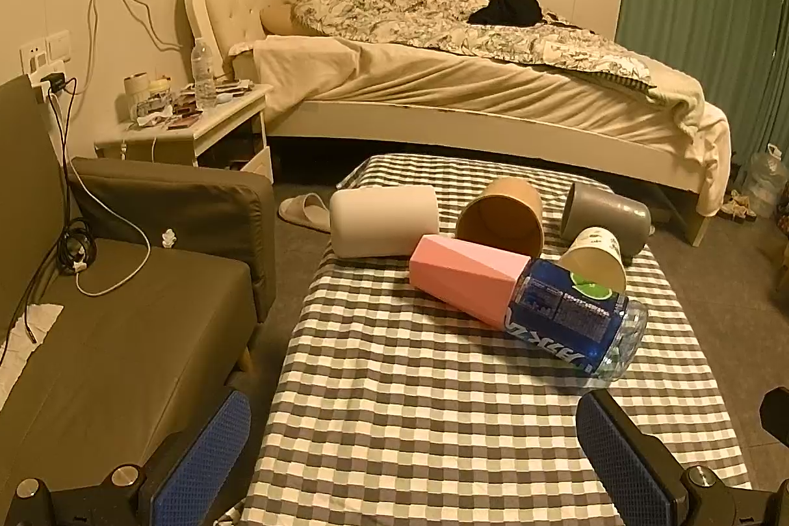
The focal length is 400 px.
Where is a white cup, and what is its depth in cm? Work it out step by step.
Location: (385, 222)
Edges: (330, 224), (439, 219)
Apparent size = sqrt((439 - 330)**2 + (224 - 219)**2) = 109 px
Physical size ~ 10.1 cm
Distance from the camera = focal length * physical size / apparent size = 400 * 10.1 / 109 = 37.1 cm
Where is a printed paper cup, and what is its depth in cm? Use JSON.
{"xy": [596, 259], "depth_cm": 32.9}
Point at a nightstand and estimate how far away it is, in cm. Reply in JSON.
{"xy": [193, 132], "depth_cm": 81.1}
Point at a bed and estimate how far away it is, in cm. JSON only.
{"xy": [479, 80], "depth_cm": 118.6}
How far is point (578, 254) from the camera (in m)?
0.335
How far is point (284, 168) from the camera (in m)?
1.637
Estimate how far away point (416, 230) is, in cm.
37.1
